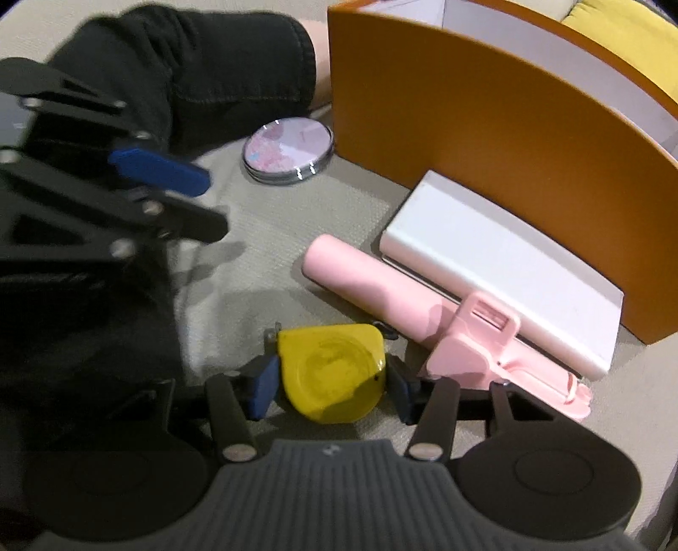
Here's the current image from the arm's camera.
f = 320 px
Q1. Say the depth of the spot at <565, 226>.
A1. Roughly 141 millimetres

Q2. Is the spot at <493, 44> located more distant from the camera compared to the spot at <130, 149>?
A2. Yes

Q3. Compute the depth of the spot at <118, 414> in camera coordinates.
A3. Roughly 61 millimetres

